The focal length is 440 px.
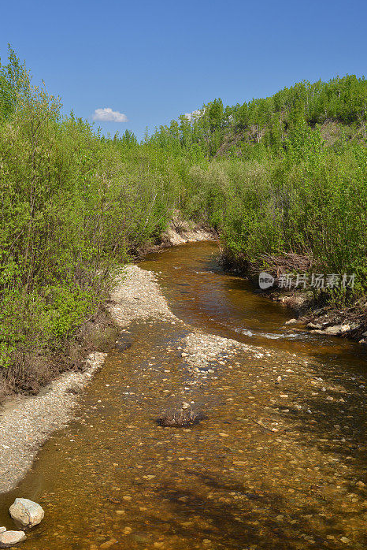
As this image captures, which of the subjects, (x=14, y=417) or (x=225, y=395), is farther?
(x=225, y=395)

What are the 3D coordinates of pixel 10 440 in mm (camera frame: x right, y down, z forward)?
(-4501, 4296, 11432)

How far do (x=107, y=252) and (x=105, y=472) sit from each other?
39.1ft

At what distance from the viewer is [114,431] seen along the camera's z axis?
41.6ft

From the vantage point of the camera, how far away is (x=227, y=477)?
10.2 meters

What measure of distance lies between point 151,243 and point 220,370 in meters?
32.5

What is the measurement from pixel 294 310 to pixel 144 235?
72.1 ft

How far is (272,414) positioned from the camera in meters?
13.6

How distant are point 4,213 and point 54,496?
8.36 metres

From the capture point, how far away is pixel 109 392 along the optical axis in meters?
15.4

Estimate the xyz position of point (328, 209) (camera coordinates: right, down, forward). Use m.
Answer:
(7.84, -3.51, 24.26)

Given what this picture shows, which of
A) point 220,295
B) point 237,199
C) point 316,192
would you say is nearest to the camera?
point 316,192

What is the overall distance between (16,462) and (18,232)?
7.50 m

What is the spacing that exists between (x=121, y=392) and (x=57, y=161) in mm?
8868

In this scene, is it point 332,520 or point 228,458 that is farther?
point 228,458

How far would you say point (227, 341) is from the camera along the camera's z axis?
20.4 meters

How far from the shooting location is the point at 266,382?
1602 centimetres

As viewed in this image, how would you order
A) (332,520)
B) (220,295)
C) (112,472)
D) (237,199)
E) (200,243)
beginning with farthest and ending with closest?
(200,243), (237,199), (220,295), (112,472), (332,520)

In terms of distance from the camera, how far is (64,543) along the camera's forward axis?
8016mm

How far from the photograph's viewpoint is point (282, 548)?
307 inches

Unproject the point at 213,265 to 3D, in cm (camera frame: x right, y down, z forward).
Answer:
(267, -82, 4049)

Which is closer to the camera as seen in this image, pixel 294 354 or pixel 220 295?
pixel 294 354

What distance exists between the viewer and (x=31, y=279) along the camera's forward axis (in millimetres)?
15637
